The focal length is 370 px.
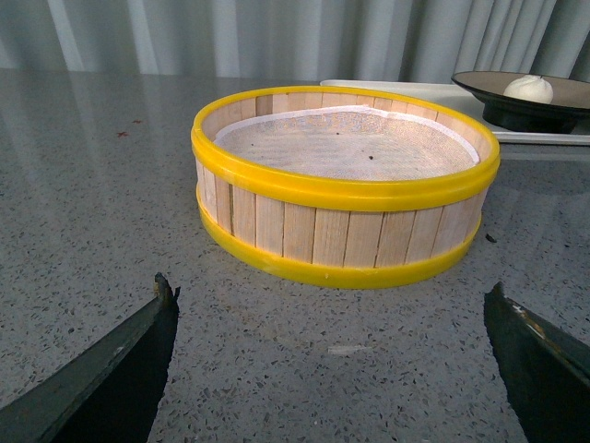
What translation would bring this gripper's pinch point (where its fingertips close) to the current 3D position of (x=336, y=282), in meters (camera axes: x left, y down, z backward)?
(-0.015, 0.010, -0.108)

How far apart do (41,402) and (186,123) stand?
43.3cm

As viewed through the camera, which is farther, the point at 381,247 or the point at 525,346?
the point at 381,247

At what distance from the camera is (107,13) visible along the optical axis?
66.9 centimetres

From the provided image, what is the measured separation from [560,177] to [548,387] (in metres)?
0.372

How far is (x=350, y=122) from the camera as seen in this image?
1.196 feet

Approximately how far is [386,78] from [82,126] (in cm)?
54.3

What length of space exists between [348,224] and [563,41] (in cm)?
76.3

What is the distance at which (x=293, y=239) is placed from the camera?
0.201 metres

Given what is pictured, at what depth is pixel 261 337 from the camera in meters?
0.180

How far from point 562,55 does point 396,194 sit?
749mm

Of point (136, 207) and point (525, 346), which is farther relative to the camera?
point (136, 207)

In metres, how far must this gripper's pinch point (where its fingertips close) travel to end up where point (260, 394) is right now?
0.076

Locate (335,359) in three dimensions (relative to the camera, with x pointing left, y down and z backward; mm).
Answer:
(-19, 61, -171)

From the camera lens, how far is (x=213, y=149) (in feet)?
0.699

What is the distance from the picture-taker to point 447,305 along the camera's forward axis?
0.205 metres

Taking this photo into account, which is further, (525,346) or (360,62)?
(360,62)

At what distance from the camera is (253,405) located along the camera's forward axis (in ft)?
0.492

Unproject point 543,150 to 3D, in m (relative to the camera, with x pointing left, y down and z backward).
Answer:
(-0.297, -0.091, -0.435)

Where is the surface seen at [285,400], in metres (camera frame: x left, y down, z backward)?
(0.004, 0.072, -0.153)

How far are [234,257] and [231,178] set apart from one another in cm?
5.6

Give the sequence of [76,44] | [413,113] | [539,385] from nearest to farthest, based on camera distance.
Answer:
1. [539,385]
2. [413,113]
3. [76,44]

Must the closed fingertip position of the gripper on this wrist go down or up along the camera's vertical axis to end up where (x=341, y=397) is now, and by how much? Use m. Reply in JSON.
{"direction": "down", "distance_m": 0.050}

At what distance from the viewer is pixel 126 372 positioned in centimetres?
7.4

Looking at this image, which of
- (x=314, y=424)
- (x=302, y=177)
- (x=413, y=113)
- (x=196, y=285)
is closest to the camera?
(x=314, y=424)

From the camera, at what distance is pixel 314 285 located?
8.44 inches

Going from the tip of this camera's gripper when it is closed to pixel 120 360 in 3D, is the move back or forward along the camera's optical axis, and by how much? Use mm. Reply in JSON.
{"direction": "back", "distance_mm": 30}
